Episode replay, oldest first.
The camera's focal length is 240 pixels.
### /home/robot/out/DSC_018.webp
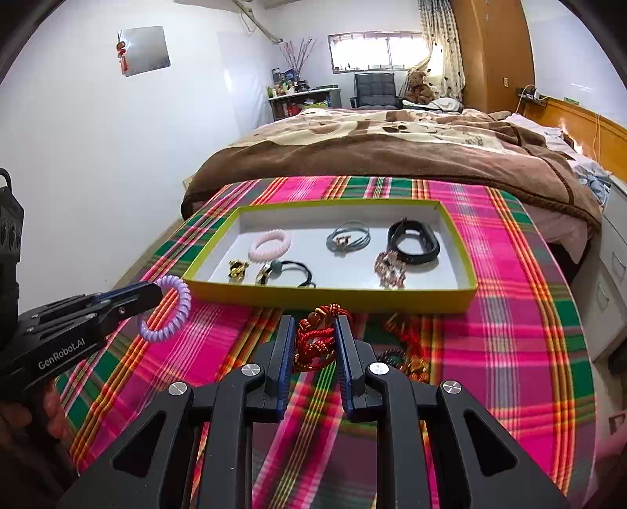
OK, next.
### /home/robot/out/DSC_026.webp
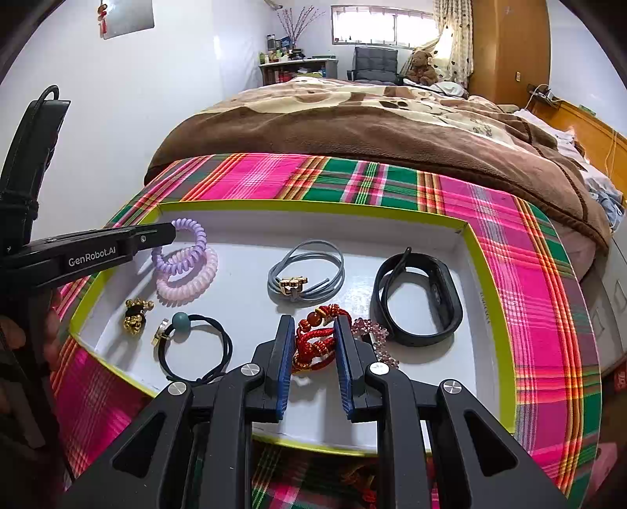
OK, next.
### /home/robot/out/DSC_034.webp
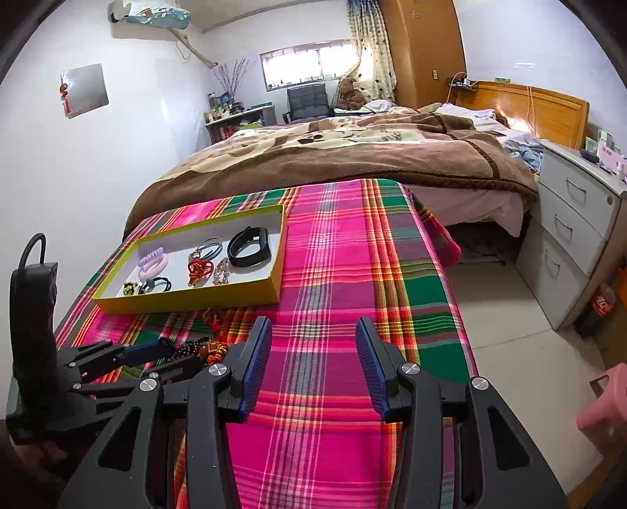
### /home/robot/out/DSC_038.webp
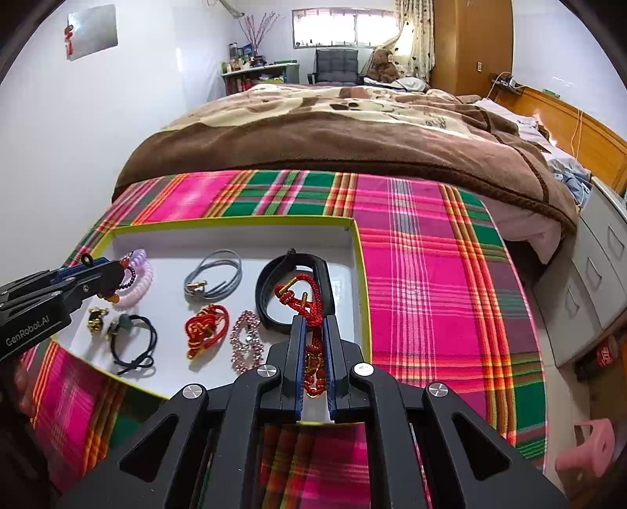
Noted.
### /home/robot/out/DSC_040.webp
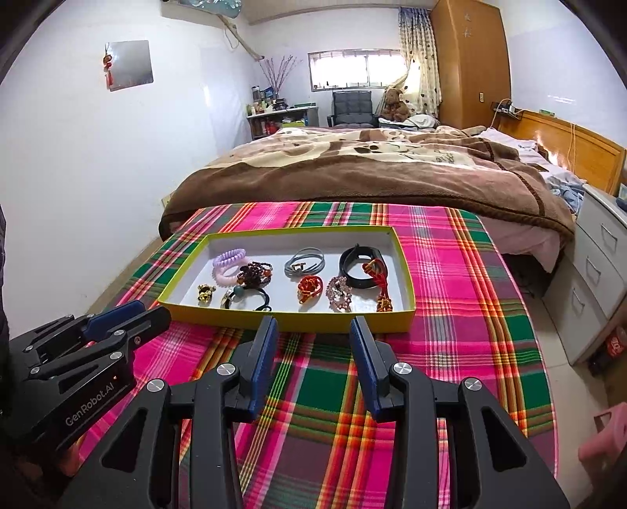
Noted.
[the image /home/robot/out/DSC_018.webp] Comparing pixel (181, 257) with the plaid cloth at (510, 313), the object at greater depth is pixel (181, 257).
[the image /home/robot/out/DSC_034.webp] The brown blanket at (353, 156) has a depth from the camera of 76.3 centimetres.
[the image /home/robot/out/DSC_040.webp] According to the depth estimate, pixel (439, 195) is 64.4 centimetres from the camera.
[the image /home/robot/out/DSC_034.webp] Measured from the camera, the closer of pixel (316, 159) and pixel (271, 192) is pixel (271, 192).
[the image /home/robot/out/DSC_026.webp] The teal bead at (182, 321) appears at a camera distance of 13.5 centimetres.
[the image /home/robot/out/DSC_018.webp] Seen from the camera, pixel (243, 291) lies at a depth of 21.1 centimetres.
